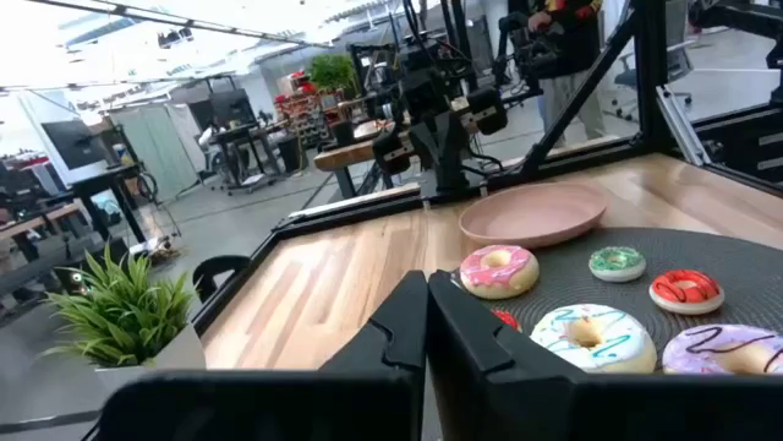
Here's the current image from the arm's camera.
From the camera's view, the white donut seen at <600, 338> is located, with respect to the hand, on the right.
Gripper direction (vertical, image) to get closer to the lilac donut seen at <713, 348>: down.
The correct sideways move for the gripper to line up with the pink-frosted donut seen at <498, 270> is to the right.
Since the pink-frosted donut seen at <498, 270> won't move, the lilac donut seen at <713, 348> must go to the left in the image to meet it.
